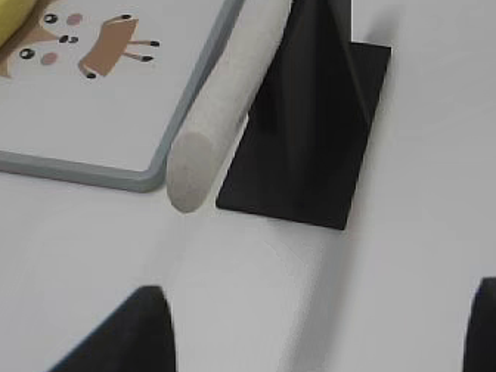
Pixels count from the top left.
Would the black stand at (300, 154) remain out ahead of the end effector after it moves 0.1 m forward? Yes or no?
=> yes
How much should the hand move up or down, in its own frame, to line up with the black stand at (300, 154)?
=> 0.072 m down
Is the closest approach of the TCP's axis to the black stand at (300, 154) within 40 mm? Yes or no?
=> no
